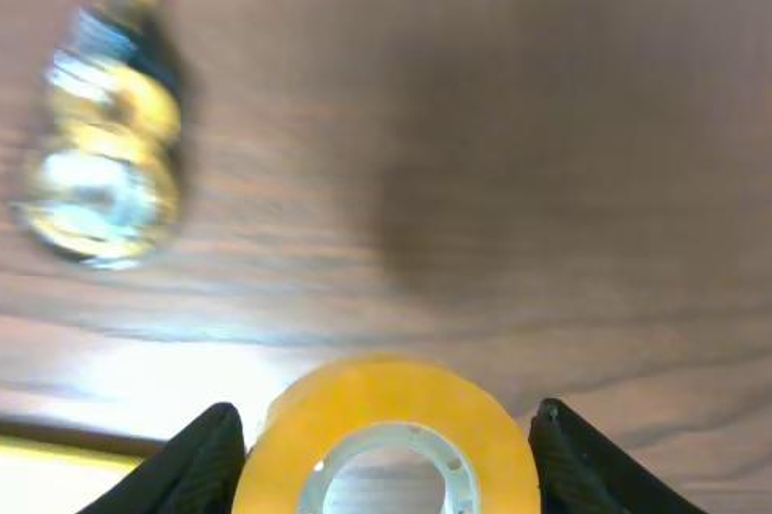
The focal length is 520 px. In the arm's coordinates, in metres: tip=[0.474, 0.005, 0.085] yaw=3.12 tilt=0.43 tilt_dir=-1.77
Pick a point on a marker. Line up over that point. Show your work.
Marker: at (3, 471)
Where the gripper would land: (358, 350)
Error right in the picture ≈ -0.114 m
Error up in the picture ≈ -0.035 m
Picture right, in the arm's axes = (cos(yaw), sin(yaw)) = (cos(3.12), sin(3.12)) = (-1.000, 0.022)
Picture up, in the arm's axes = (-sin(yaw), cos(yaw)) = (-0.022, -1.000)
Move = error right × picture right + error up × picture up = -0.114 × (-1.000, 0.022) + (-0.035) × (-0.022, -1.000) = (0.115, 0.032) m
Goal = tip + move = (0.474, 0.005) + (0.115, 0.032) = (0.589, 0.037) m
Length of the move = √(0.115² + 0.032²) = 0.119 m
Lined up to begin with (within 0.02 m)? 0.119 ≥ 0.02, so no
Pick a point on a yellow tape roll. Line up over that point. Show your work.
Yellow tape roll: at (386, 392)
Where the gripper would land: (358, 350)
Error right in the picture ≈ 0.000 m
Error up in the picture ≈ 0.013 m, after correcting for the viewing angle (in raw pixels, the point is below the landing spot)
Picture right, in the arm's axes = (cos(yaw), sin(yaw)) = (cos(3.12), sin(3.12)) = (-1.000, 0.022)
Picture up, in the arm's axes = (-sin(yaw), cos(yaw)) = (-0.022, -1.000)
Move = error right × picture right + error up × picture up = 0.000 × (-1.000, 0.022) + 0.013 × (-0.022, -1.000) = (0.000, -0.013) m
Goal = tip + move = (0.474, 0.005) + (0.000, -0.013) = (0.474, -0.008) m
Length of the move = √(0.000² + (-0.013)²) = 0.013 m
Lined up to begin with (within 0.02 m)? 0.013 < 0.02, so yes
